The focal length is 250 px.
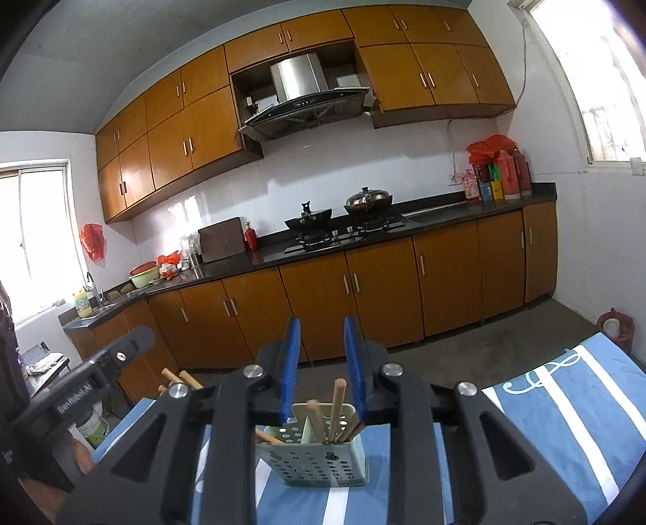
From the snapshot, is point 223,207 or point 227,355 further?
point 223,207

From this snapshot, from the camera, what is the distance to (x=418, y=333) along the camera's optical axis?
1.400m

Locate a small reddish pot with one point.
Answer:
(613,327)

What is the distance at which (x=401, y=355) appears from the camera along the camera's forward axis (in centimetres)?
139.8

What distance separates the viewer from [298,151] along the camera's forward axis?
5.661 feet

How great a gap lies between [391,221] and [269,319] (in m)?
0.972

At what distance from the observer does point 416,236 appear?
125.1cm

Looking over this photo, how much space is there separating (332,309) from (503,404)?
1137 mm

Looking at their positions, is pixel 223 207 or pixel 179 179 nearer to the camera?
pixel 179 179

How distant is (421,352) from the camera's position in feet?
4.466

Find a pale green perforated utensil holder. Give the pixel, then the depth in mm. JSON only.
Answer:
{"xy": [318, 457], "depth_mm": 219}

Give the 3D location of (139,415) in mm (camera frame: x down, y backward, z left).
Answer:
(399, -421, 477)

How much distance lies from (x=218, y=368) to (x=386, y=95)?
2219mm

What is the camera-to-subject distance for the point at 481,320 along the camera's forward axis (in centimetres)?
134.9

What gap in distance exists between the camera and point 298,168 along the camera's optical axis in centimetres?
175.5

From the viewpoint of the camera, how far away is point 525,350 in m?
0.991

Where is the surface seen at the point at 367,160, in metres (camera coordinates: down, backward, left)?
(-0.754, -1.697, -0.332)

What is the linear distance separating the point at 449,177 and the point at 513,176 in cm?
52.7

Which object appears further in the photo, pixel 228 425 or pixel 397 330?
pixel 397 330
